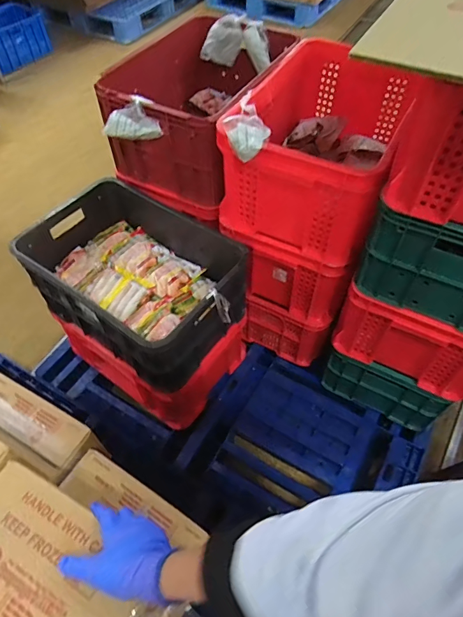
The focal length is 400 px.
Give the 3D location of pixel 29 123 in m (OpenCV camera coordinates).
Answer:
(-1.213, -1.110, 2.425)

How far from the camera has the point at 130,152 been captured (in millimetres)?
1053

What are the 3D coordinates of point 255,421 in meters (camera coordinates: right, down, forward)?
(0.073, 0.342, 1.227)

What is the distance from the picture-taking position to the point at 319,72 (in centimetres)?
109.5

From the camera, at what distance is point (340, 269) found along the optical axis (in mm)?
933

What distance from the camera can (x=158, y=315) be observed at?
3.325ft

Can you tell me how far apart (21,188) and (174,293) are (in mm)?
1528

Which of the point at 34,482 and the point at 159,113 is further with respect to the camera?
the point at 159,113

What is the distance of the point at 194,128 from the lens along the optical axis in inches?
34.86

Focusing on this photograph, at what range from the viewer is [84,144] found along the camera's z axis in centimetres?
222.0

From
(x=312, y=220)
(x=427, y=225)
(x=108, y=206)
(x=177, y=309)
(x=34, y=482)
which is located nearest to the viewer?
(x=34, y=482)

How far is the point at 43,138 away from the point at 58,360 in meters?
1.63

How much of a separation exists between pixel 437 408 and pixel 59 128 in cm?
243.3

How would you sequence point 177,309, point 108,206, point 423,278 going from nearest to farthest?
point 423,278, point 177,309, point 108,206

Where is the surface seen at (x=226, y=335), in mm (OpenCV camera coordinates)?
(-15, 76, 1136)

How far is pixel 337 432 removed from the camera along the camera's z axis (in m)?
1.21

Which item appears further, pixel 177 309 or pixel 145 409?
pixel 145 409

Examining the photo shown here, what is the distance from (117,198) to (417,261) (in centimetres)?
88.7

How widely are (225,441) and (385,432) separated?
481 millimetres

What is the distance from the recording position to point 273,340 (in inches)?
51.09

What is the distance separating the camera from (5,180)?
2.19m

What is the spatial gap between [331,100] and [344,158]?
180 millimetres
